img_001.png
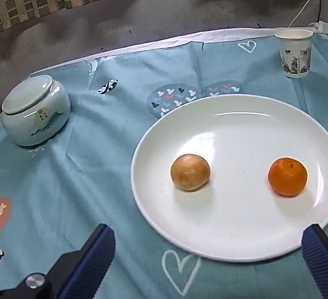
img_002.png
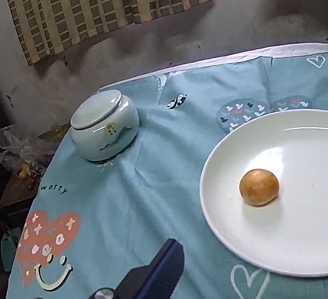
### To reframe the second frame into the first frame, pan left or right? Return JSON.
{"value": "right"}

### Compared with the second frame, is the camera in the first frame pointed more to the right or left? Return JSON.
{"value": "right"}

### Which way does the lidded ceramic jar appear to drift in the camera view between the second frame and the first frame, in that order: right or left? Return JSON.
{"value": "left"}

